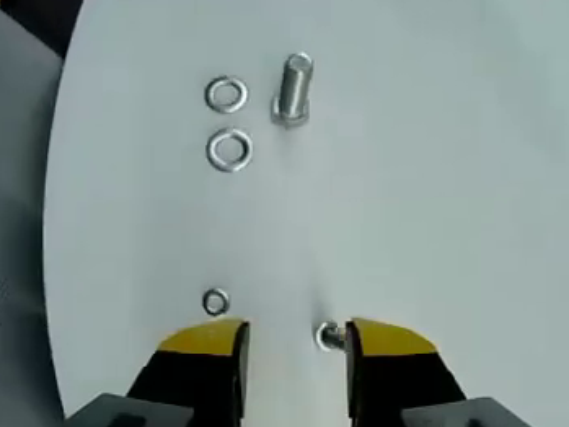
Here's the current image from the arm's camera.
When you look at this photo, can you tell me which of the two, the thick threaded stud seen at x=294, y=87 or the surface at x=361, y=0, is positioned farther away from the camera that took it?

The surface at x=361, y=0, by depth.

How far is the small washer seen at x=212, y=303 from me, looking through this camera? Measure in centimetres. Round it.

The camera is 23 cm from the small washer seen at x=212, y=303.

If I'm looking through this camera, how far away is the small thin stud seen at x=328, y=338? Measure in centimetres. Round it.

The depth is 23 cm.

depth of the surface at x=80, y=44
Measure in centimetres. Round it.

Somewhere near 28 cm.

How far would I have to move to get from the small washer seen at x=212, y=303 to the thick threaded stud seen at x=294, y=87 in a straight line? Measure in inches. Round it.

My estimate is 6 in.

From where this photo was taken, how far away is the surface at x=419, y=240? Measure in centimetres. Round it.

Roughly 26 cm.

